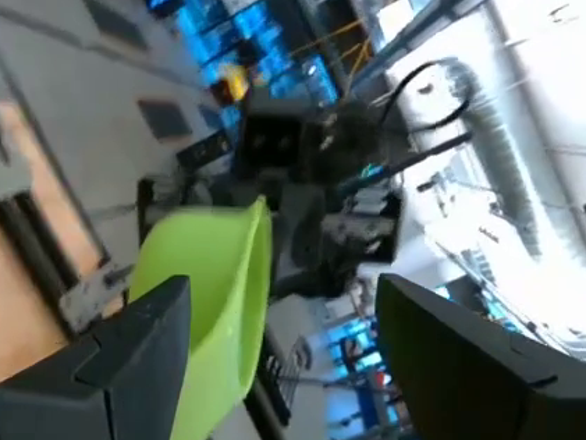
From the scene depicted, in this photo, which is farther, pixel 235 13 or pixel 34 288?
pixel 235 13

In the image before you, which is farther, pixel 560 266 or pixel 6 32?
pixel 560 266

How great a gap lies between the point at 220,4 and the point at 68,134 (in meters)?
3.153

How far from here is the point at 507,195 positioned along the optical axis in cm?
408.8

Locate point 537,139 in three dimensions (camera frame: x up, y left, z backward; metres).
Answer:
(0.641, -1.939, -3.841)

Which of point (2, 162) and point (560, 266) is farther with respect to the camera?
point (560, 266)

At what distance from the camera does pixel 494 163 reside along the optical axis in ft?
13.519

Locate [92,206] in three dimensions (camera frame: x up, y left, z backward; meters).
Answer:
(0.075, 1.132, -2.429)

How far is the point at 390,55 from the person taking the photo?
432.4 cm

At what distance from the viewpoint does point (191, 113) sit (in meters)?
5.141

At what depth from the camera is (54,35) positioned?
2.905 m

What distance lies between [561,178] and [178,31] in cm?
422.0

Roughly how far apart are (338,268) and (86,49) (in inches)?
144.69

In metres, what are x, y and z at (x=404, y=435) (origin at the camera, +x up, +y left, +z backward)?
(-1.891, -0.964, -4.085)

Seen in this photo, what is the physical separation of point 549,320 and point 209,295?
456.9 centimetres

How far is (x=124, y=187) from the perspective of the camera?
2.904m

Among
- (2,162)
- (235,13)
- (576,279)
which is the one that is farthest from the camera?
(235,13)

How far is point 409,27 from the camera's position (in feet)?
12.011

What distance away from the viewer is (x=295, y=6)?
484.1cm

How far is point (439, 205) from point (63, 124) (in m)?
3.479

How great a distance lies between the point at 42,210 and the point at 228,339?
582mm

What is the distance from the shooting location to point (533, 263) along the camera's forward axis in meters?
4.126

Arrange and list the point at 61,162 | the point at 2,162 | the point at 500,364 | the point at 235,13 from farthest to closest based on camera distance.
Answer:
the point at 235,13 > the point at 61,162 > the point at 2,162 > the point at 500,364
